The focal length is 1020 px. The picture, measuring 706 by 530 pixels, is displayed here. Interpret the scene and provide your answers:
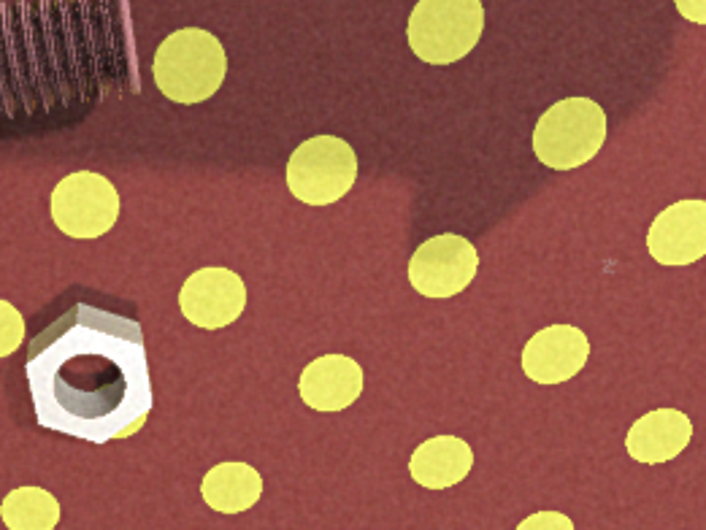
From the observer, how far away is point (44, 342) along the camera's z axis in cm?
16.2

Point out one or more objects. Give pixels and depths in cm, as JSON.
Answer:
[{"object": "nut", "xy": [79, 404], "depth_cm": 16.8}]

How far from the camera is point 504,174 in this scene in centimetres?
17.7

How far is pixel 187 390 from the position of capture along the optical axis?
0.178 metres

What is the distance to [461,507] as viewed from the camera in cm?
19.8

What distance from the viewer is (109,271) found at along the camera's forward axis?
0.548 feet
